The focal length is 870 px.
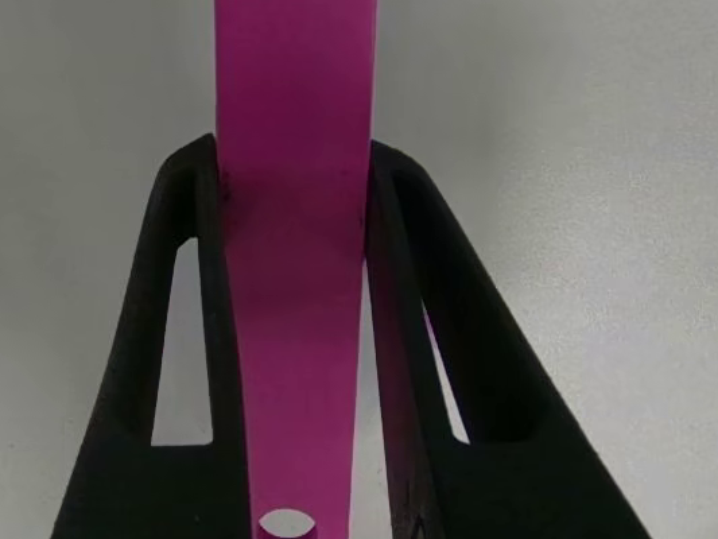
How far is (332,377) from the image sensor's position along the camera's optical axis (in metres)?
0.129

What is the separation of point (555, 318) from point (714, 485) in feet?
0.153

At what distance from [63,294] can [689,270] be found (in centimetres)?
11.0

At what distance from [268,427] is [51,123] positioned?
0.062m

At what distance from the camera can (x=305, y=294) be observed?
12.3 centimetres

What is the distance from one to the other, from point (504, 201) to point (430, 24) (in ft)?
0.107

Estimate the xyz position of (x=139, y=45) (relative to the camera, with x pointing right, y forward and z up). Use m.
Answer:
(-0.036, 0.138, 0.037)

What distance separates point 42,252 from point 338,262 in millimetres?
59

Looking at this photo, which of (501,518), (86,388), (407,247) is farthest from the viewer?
(86,388)

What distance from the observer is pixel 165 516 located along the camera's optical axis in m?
0.073

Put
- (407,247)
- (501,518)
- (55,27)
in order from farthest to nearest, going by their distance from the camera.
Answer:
(55,27) → (407,247) → (501,518)

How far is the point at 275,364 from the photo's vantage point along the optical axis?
12.7cm

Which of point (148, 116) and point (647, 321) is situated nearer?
point (148, 116)

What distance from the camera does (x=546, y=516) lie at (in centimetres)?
7.7

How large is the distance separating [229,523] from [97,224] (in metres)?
0.086

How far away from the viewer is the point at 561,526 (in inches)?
3.02

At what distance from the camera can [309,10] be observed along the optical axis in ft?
0.347

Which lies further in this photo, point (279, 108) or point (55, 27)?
point (55, 27)

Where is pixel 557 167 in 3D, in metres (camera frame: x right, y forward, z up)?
(0.033, 0.152, 0.017)

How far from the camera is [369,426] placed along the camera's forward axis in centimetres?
16.5

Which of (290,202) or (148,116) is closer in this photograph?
(290,202)

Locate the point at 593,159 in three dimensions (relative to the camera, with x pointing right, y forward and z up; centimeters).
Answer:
(3.9, 15.2, 1.9)

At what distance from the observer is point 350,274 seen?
122 mm
